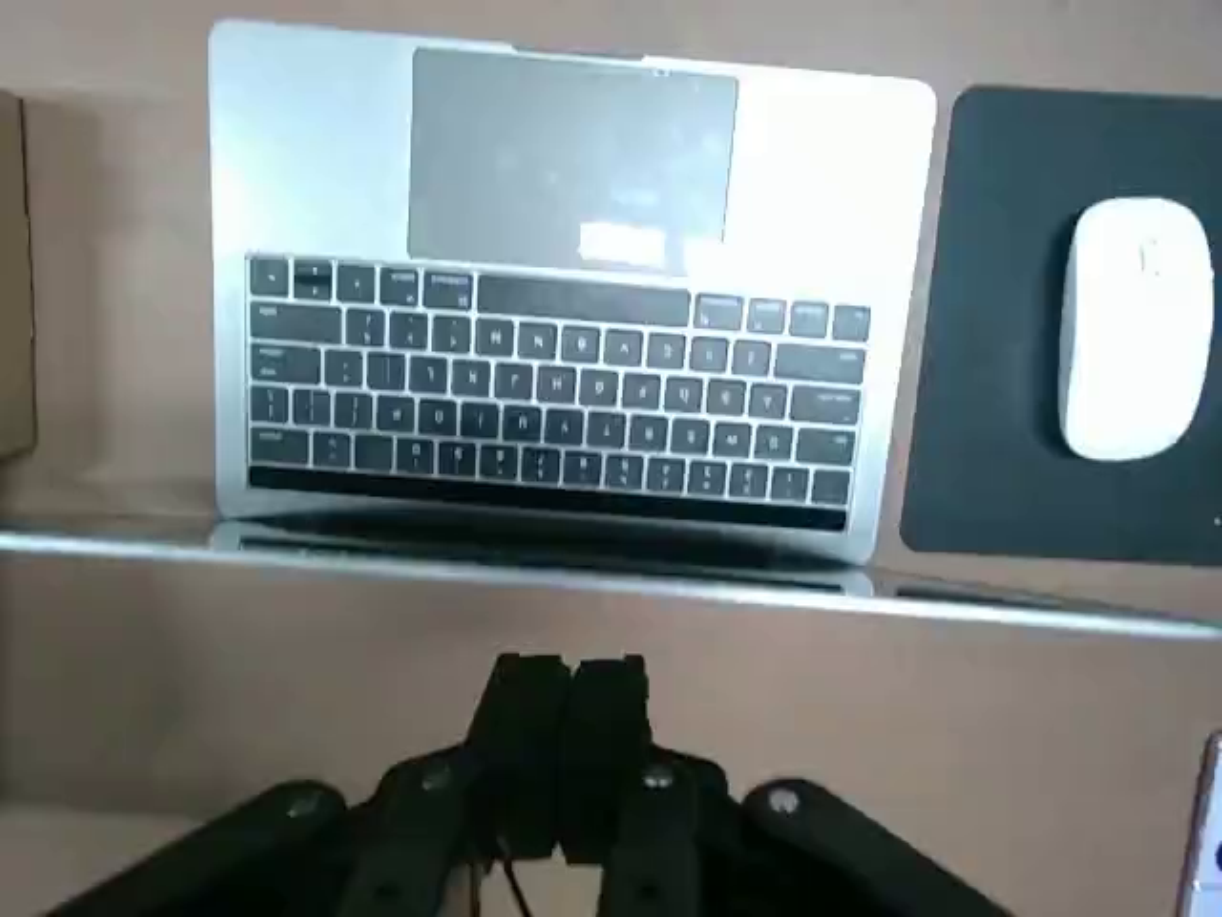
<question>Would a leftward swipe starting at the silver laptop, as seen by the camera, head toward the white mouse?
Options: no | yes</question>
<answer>no</answer>
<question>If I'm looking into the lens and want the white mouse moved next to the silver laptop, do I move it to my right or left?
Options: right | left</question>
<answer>right</answer>
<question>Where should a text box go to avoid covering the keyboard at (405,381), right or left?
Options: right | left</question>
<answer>right</answer>
